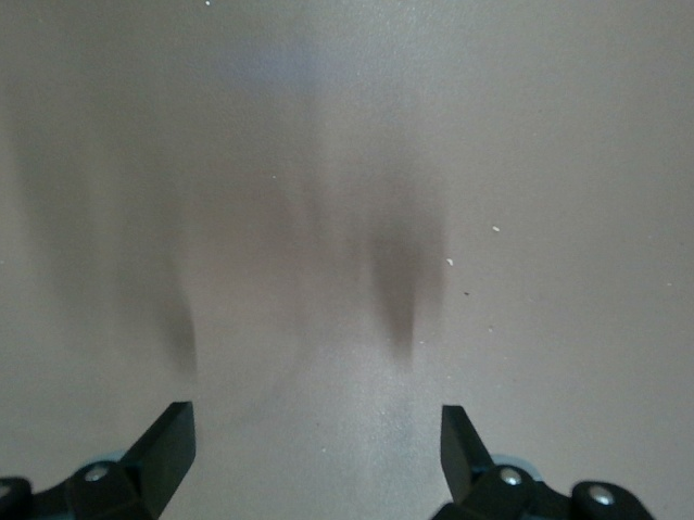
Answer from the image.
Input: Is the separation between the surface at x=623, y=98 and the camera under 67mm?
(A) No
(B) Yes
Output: A
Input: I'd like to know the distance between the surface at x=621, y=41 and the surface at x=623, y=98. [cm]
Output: 2.0cm
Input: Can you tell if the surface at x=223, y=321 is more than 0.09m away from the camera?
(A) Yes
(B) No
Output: A
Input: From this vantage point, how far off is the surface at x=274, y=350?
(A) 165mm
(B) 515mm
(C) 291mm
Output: A
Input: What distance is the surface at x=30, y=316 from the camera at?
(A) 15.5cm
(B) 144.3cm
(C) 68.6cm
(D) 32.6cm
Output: A
